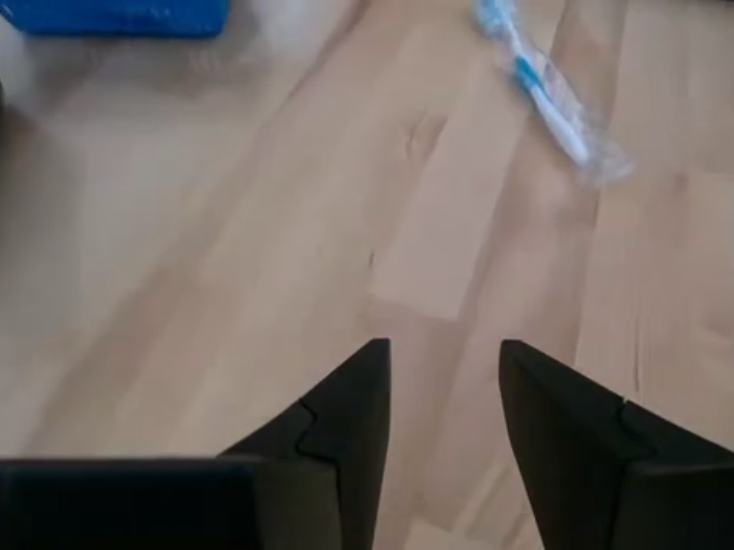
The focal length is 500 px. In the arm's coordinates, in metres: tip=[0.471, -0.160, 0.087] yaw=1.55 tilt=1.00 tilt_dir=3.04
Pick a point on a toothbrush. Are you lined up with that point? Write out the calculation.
Toothbrush: at (571, 144)
Going straight down, the gripper lands at: (404, 477)
Error right in the image: about 0.091 m
Error up in the image: about 0.174 m
Image right, in the arm's axes = (cos(yaw), sin(yaw)) = (cos(1.55), sin(1.55)) = (0.021, 1.000)
Image up, in the arm's axes = (-sin(yaw), cos(yaw)) = (-1.000, 0.021)
Move = error right * image right + error up * image up = 0.091 * (0.021, 1.000) + 0.174 * (-1.000, 0.021) = (-0.172, 0.095) m
New position = tip + move = (0.471, -0.160) + (-0.172, 0.095) = (0.299, -0.065) m
Length of the move = sqrt((-0.172)^2 + 0.095^2) = 0.196 m
Lined up (within 0.02 m)? 0.196 >= 0.02, so no
